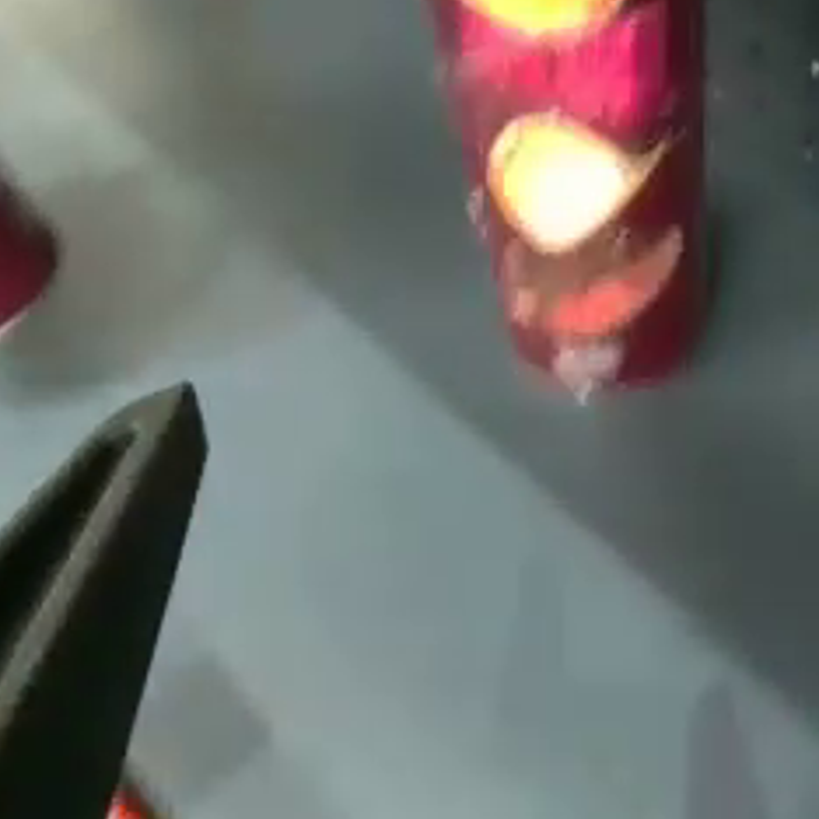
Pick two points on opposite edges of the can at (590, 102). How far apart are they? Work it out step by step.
Physical size ~ 6.1 cm
Opposite edges: (457, 116), (701, 92)
Size in pixels = sqrt((701 - 457)**2 + (116 - 92)**2) = 245 px
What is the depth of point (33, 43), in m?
0.512
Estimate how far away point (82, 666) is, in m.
0.091
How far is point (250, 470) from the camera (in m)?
0.371
